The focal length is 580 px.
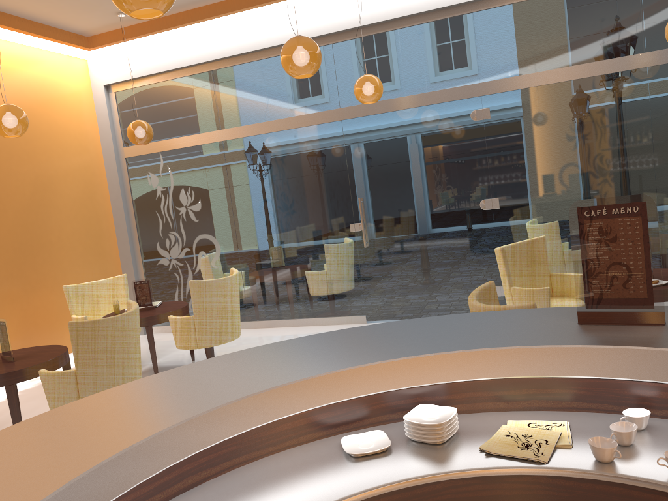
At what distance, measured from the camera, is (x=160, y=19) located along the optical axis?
274 inches

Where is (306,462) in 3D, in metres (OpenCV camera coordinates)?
(-0.08, 0.66, 1.80)

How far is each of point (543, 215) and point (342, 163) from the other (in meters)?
2.40

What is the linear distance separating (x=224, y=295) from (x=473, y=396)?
12.6 feet

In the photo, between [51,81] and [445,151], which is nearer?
[445,151]

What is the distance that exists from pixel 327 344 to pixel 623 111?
17.1ft

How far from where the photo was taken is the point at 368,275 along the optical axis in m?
7.09

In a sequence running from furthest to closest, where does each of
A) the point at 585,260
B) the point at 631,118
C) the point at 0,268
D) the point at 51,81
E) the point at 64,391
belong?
the point at 51,81 → the point at 0,268 → the point at 631,118 → the point at 64,391 → the point at 585,260

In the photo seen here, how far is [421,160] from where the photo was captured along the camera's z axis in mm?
6698

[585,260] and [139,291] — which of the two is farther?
[139,291]

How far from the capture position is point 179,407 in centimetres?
162

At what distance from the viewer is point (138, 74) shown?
7.67 meters

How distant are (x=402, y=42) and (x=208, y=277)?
3.90m

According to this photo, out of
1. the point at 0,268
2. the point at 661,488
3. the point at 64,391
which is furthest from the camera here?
the point at 0,268

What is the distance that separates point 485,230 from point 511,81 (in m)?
1.64

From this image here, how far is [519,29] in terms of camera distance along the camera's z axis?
6175mm

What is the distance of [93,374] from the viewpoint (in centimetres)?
398

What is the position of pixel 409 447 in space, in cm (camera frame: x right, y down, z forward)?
(24, 62, 182)

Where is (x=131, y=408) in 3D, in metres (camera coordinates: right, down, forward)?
(-0.58, 0.46, 1.67)

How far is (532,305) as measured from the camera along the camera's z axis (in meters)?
2.69

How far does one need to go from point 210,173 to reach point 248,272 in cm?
140

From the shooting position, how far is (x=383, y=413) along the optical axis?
2012 millimetres

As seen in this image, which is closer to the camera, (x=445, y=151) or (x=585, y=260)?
(x=585, y=260)
